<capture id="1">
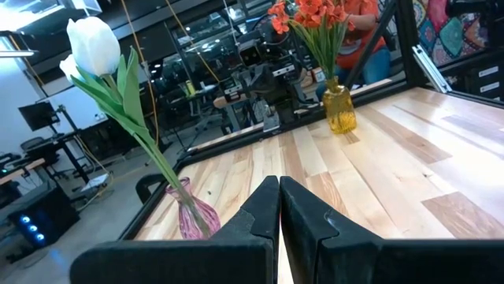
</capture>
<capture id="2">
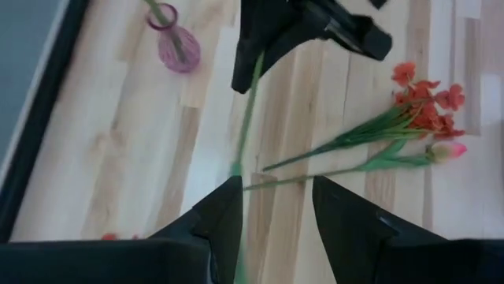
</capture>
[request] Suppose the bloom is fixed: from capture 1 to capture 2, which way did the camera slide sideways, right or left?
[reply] left
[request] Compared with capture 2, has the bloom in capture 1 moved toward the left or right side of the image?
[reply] left
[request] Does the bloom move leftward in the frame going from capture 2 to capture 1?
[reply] yes
